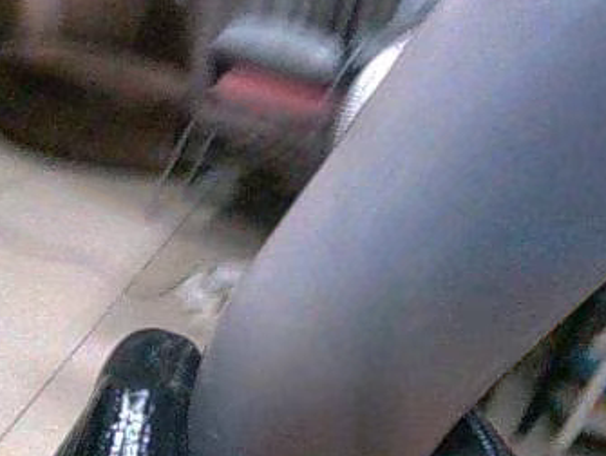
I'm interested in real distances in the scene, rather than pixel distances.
| measured distance the spot at [351, 438] to the spot at [458, 409] | 1 cm |
| camera range to the spot at [360, 433] | 6 cm |
| greater camera distance (the spot at [122, 348], the spot at [134, 451]) | The spot at [122, 348] |
| depth to the spot at [351, 438] | 6 cm |
| distance from camera to the spot at [458, 409] | 6 cm |
